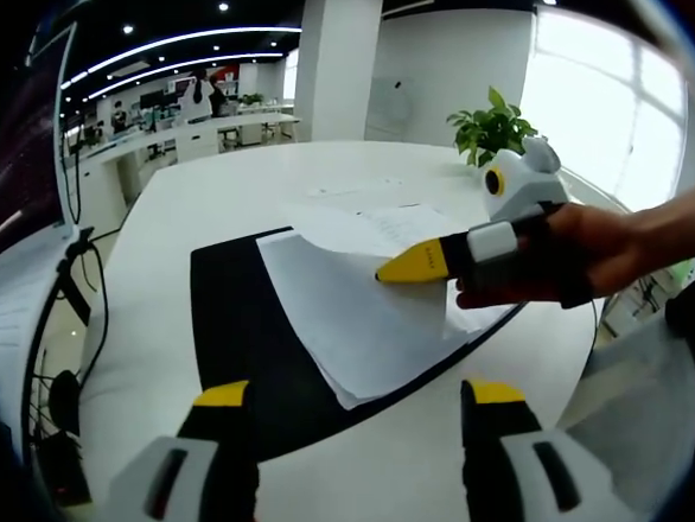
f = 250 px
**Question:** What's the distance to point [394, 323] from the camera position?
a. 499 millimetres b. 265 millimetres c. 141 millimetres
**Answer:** b

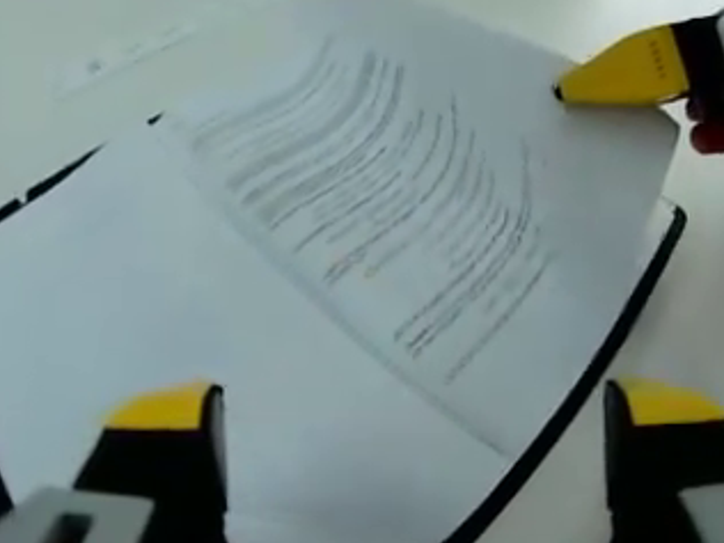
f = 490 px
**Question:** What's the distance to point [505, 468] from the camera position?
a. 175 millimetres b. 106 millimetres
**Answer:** a

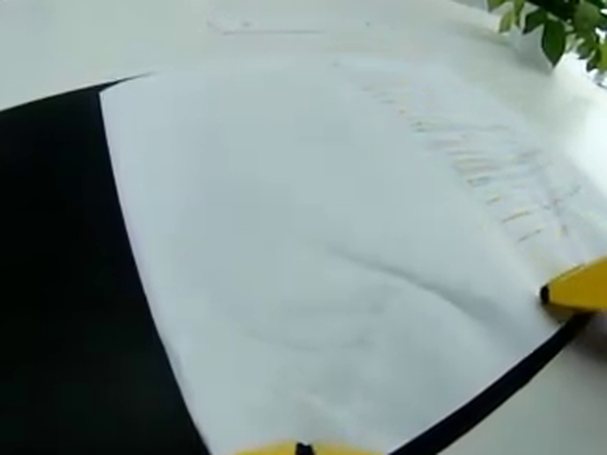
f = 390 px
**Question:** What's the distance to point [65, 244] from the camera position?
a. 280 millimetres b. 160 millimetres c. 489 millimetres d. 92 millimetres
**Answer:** b

